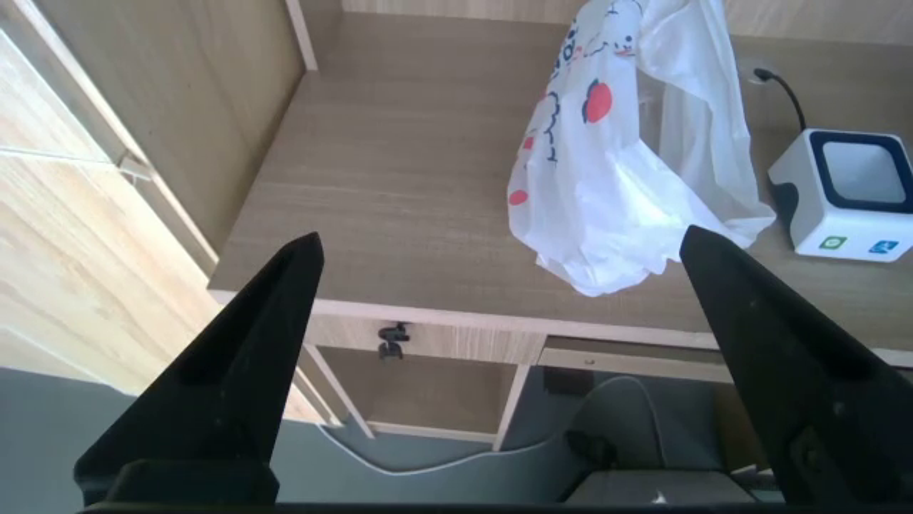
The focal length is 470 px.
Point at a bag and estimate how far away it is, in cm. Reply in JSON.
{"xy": [626, 157], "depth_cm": 30.2}
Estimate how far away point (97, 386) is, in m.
1.16
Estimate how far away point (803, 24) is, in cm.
65.3
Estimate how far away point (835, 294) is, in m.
0.44
